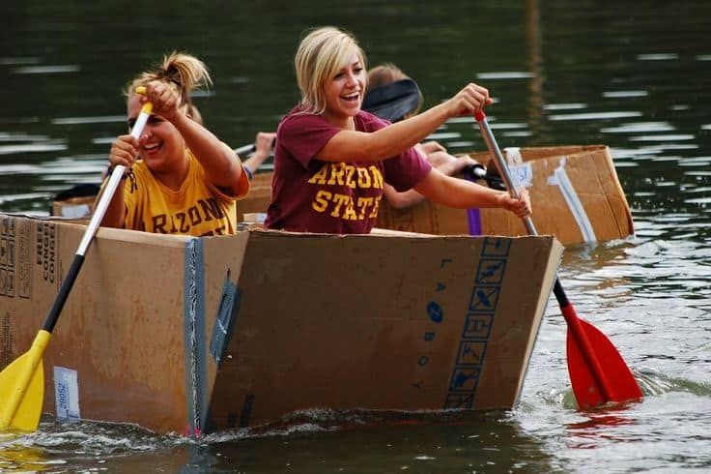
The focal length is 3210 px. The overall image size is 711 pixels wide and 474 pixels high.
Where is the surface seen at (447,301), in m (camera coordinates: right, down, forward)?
(0.32, 0.23, 11.29)

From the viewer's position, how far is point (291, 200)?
1200 cm

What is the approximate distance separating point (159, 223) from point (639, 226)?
7610mm

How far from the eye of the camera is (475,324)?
37.7 feet

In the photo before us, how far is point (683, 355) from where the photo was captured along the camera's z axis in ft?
45.4

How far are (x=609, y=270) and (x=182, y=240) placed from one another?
6.87 m

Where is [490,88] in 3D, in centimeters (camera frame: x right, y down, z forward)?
(135, -149, 3219)

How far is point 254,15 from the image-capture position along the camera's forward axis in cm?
5081

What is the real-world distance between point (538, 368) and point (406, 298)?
2.75 metres

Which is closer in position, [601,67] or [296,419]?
[296,419]

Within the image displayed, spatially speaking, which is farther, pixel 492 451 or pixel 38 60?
pixel 38 60

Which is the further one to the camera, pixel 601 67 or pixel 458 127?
pixel 601 67

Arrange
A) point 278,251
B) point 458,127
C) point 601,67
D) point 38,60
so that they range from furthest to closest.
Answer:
point 38,60 > point 601,67 > point 458,127 > point 278,251

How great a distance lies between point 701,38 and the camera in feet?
124

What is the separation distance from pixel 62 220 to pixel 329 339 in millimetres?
2703

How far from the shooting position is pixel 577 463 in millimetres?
11047

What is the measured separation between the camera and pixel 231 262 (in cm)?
1078

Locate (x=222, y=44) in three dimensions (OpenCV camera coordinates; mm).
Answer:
(-1763, -2558, 42594)

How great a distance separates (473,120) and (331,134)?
54.7 ft

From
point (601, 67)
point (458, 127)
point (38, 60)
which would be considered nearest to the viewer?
point (458, 127)

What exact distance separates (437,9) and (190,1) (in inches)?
310

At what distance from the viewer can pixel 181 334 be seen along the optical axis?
1134 cm

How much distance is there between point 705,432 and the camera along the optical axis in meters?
11.7
